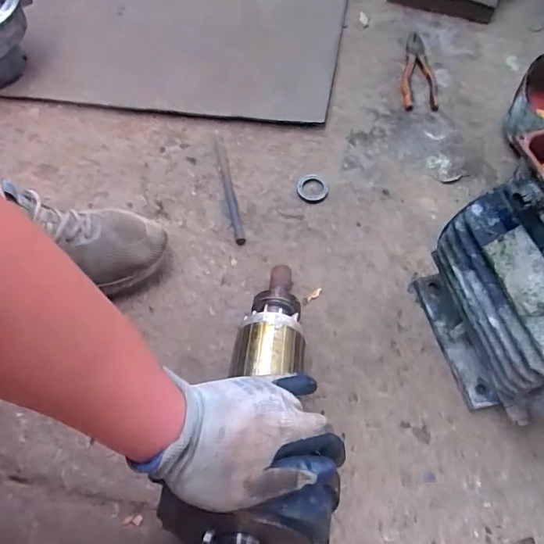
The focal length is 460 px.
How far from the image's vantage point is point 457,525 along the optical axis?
0.489 meters

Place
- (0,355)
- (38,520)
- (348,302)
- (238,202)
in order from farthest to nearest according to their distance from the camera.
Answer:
(238,202) > (348,302) > (38,520) > (0,355)

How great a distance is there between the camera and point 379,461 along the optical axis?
0.513 m

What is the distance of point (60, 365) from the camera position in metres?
0.227

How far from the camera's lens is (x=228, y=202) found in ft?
2.290

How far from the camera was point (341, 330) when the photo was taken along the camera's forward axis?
603mm

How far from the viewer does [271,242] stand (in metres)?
0.663

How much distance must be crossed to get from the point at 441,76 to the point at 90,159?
61.2 centimetres

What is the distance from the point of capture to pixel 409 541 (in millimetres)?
481

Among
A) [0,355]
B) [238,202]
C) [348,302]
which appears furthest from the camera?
[238,202]

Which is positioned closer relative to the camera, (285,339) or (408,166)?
(285,339)

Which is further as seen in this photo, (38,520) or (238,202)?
(238,202)

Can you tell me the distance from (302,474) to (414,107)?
0.638 metres

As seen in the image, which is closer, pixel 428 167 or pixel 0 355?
pixel 0 355

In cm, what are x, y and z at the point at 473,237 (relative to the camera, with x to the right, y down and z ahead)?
(20.9, -3.6, 48.1)

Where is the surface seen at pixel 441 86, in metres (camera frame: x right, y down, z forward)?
(0.292, -0.320, 0.797)

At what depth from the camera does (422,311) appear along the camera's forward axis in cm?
60.6

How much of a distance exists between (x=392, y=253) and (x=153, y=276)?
337mm

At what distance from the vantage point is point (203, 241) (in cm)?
67.0

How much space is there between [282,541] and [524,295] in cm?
30.8

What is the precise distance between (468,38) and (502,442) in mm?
702

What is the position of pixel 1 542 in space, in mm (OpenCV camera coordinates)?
(-288, 288, 493)

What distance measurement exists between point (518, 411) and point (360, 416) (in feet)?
0.552
